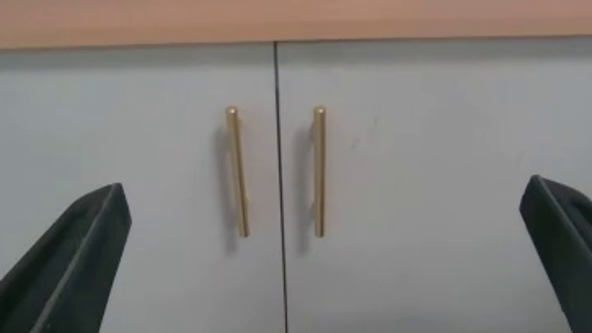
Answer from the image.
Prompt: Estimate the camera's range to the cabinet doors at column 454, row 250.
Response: 596 mm

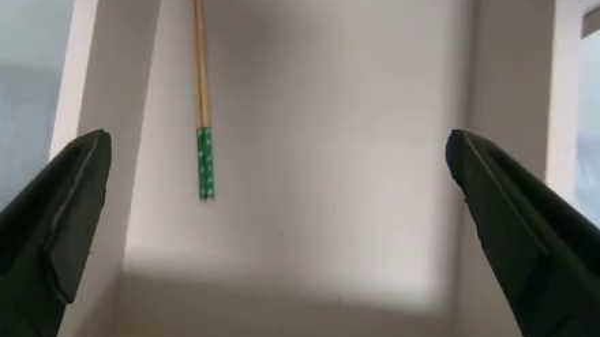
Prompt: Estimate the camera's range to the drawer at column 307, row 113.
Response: 449 mm

